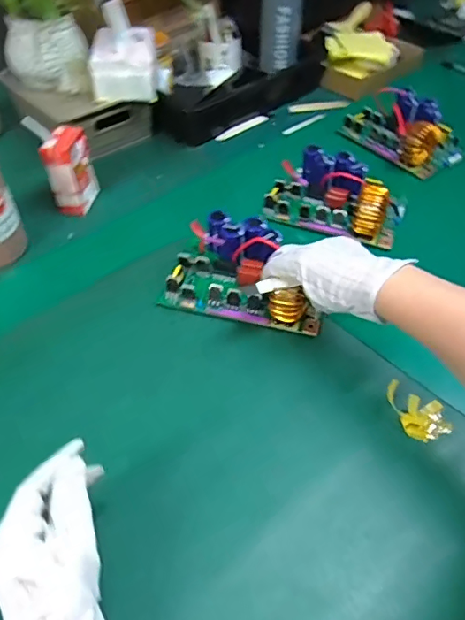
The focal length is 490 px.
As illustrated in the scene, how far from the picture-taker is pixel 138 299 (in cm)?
60.2

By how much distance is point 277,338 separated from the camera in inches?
22.45

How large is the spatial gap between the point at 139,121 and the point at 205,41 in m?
0.26

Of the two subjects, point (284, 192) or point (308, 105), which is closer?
point (284, 192)

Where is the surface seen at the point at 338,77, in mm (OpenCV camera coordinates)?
(208, -459, 969)

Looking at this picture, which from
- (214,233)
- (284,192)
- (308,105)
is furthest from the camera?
(308,105)

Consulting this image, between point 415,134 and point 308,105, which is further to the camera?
point 308,105

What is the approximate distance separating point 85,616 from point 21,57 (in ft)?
2.60

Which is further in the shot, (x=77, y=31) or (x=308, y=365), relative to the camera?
(x=77, y=31)

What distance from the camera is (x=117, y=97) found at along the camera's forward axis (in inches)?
30.04

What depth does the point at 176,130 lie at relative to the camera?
0.89m

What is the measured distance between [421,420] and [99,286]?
1.321 feet

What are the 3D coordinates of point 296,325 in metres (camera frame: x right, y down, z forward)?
(0.074, 0.017, 0.568)

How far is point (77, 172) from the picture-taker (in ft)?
2.34

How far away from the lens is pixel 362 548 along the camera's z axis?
0.41 meters

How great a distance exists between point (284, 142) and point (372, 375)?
19.46 inches

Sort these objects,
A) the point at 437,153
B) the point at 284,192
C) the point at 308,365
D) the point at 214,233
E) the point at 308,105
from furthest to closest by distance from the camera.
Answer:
the point at 308,105 → the point at 437,153 → the point at 284,192 → the point at 214,233 → the point at 308,365

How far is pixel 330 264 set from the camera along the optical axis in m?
0.48

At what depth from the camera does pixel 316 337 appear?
56.1cm

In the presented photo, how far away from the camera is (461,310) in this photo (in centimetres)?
38.6

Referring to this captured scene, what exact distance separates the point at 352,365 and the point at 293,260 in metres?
0.14

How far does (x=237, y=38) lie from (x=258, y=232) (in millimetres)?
542

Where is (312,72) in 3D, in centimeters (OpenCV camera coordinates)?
(15.0, -44.6, 92.1)
